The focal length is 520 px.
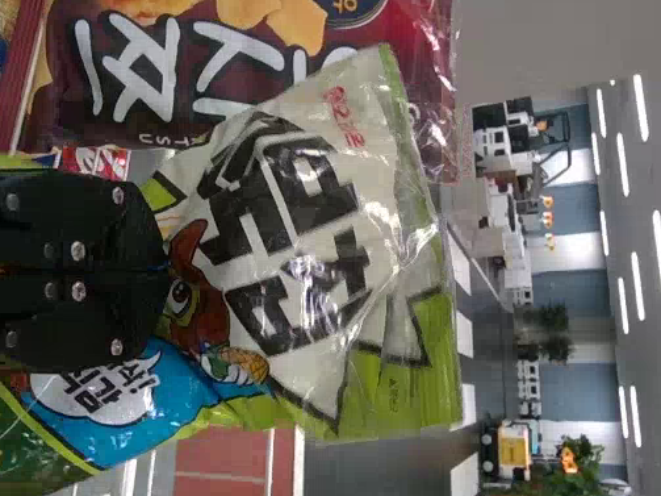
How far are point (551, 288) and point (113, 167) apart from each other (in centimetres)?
830.8

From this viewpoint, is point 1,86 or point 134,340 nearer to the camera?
point 134,340

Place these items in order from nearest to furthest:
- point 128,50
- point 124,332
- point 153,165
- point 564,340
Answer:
1. point 124,332
2. point 128,50
3. point 153,165
4. point 564,340

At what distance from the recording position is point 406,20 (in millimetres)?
300

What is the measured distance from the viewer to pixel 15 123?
266 millimetres

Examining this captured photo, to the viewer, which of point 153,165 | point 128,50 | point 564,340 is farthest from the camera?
point 564,340

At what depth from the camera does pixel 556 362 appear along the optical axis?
25.249 ft

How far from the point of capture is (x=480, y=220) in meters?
6.937

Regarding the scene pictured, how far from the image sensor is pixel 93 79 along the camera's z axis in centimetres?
26.2

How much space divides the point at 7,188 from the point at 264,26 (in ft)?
0.625

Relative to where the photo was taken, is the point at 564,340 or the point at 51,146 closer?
the point at 51,146

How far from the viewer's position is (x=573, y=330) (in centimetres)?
767.8

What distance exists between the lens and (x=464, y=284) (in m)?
6.641

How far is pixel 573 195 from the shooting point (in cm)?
784.9

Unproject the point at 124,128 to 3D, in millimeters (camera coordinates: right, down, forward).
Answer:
(-107, -62, 273)

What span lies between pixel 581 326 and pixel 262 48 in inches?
331.60

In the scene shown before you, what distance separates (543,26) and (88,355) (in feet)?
6.948

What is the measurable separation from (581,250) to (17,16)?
8479 millimetres

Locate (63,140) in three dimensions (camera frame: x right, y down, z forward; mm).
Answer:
(-139, -56, 275)

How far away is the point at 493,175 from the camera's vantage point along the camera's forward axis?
7.196 meters

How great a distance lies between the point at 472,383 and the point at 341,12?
6.648 metres

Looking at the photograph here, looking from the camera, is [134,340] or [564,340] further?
[564,340]

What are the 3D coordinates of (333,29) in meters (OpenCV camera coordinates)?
(0.002, -0.117, 0.280)
